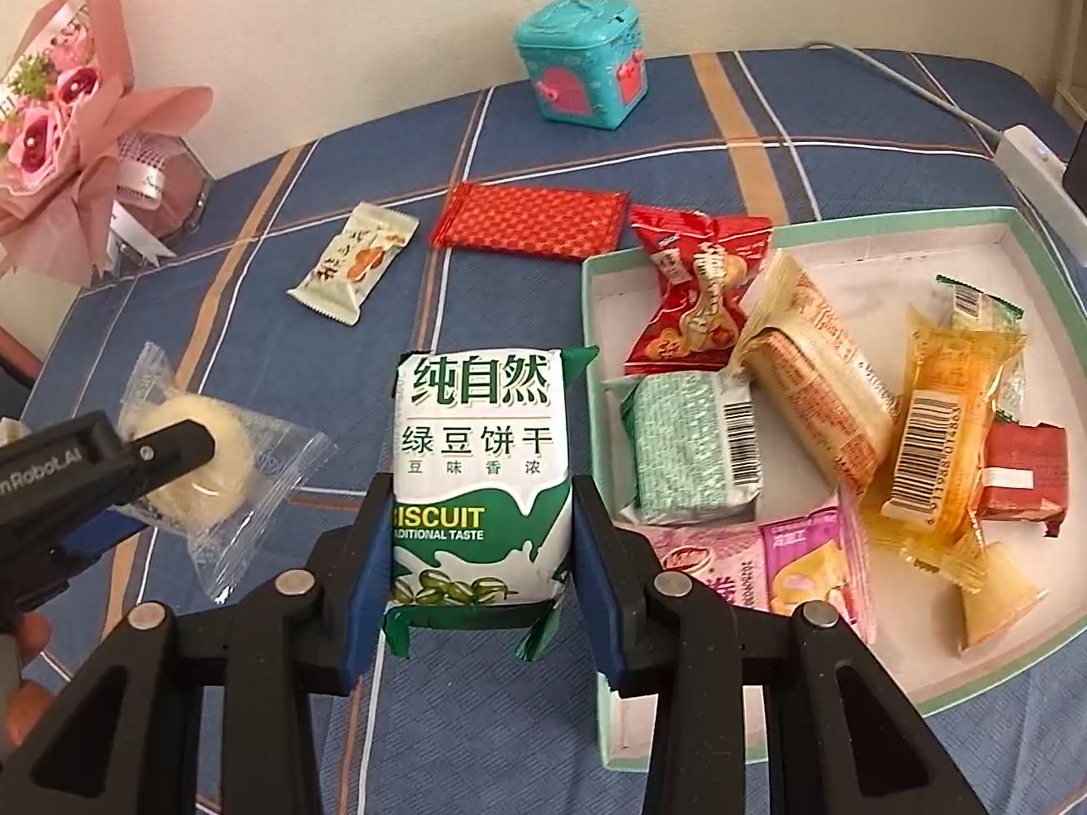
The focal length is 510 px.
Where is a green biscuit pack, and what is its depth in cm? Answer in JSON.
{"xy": [481, 475], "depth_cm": 10.7}
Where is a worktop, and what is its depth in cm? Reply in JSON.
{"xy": [510, 764], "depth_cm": 16.2}
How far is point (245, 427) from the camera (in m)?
0.196
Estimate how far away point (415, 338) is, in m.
0.303
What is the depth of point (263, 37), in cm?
40.8
